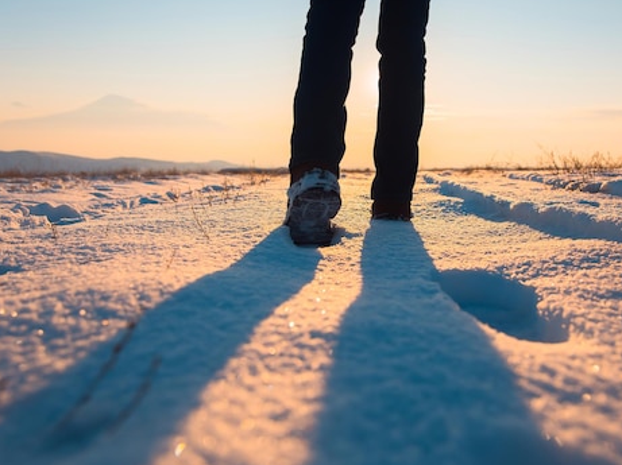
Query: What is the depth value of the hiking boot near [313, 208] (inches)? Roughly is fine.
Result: Roughly 49 inches.
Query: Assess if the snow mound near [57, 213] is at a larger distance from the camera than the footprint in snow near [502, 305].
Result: Yes.
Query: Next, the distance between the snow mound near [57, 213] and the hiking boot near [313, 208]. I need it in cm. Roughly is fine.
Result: roughly 123 centimetres
